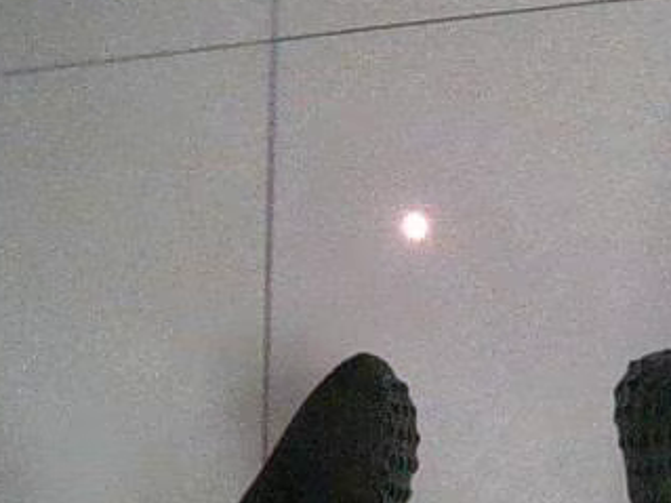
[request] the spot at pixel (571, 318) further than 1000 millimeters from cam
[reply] no
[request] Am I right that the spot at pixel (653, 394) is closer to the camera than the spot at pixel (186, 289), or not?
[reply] yes
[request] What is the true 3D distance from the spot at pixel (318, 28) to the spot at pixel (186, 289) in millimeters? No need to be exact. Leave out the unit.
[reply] 288
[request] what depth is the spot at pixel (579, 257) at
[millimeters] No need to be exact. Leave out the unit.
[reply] 717
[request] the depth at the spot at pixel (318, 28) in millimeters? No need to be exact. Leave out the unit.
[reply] 867
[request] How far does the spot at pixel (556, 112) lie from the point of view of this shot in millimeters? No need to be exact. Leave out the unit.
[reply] 778
